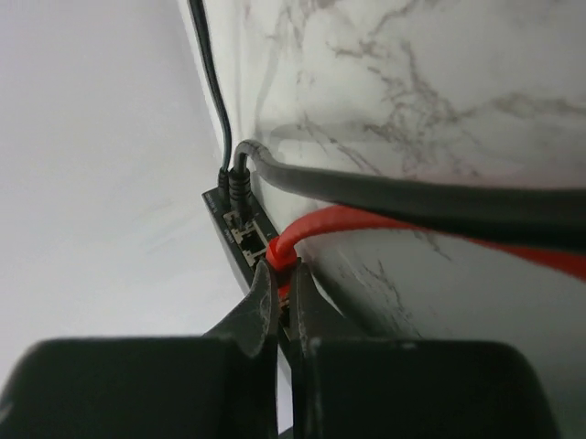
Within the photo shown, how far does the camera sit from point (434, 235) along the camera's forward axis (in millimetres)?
60

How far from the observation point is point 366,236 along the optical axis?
85 mm

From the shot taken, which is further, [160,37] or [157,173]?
[157,173]

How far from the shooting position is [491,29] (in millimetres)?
36

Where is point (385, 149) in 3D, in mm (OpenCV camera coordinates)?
(16, -12, 62)

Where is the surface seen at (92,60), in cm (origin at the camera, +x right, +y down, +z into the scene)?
(-9.9, -8.0, 17.8)

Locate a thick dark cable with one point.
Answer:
(413, 197)

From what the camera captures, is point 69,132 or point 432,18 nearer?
point 432,18

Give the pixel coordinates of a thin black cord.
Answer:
(223, 179)

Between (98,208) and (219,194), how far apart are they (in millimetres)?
117

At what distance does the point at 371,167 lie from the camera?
0.069m

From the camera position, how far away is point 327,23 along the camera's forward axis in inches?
2.42

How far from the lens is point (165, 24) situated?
0.597 feet

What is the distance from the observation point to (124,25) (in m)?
0.173

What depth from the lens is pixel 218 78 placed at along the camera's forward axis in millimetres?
154

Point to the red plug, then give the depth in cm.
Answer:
(286, 256), 12.9 cm

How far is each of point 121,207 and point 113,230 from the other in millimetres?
25

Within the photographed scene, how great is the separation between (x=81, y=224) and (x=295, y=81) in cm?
22.7

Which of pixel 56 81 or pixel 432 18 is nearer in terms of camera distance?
pixel 432 18
